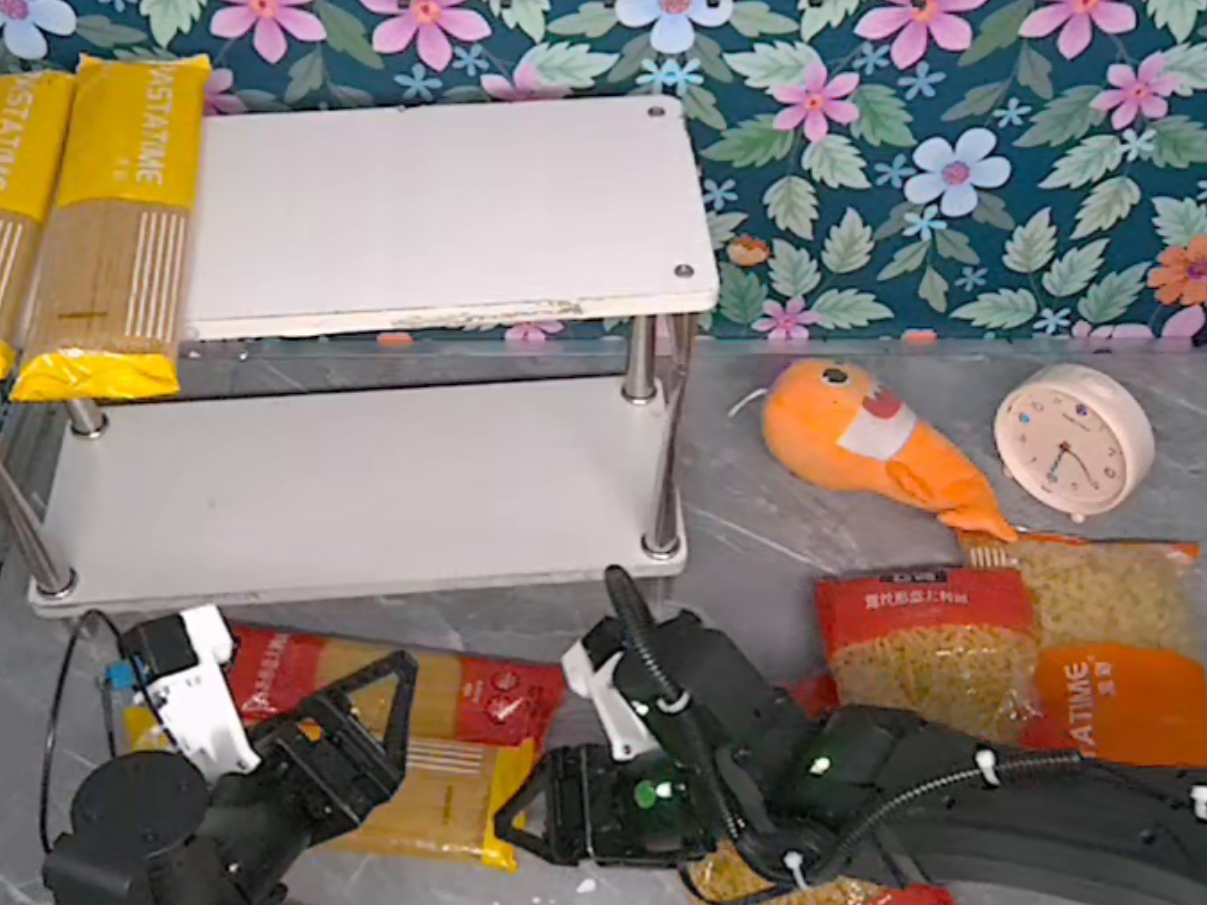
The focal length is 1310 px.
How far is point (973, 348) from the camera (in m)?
1.249
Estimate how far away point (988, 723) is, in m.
0.933
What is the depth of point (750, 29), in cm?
101.7
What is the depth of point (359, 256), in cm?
124.8
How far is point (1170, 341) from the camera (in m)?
1.260
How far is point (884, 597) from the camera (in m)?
0.987
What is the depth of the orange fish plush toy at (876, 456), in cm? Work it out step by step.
Physical size ≈ 21.9 cm
Edge pixels: (771, 371), (982, 540)
Size in the image = sqrt((982 - 771)^2 + (540 - 371)^2) = 270 px
Depth = focal length * physical size / size in the image = 1310 * 21.9 / 270 = 106.3 cm
